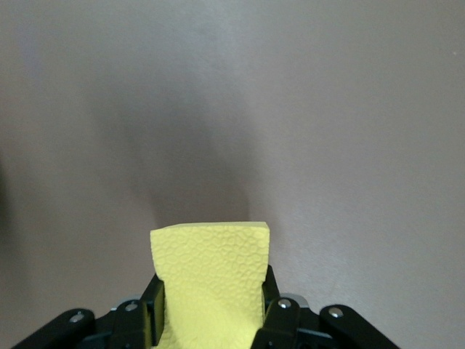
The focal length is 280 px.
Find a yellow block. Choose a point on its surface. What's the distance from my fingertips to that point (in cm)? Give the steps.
Where the fingertips would meet: at (215, 278), depth ≈ 16.4 cm
Yellow block: at (211, 265), depth ≈ 13.6 cm
Ahead = object depth - fingertip depth = 13.6 - 16.4 = -2.8 cm
Right of the fingertips ≈ 0.0 cm
Down from the fingertips ≈ -1.7 cm
Straight-line distance = sqrt(ahead^2 + right^2 + down^2) = sqrt((-2.8)^2 + 0.0^2 + (-1.7)^2) = 3.3 cm
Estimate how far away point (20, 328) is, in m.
0.237
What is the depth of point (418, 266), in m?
0.219
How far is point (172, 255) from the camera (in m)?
0.137
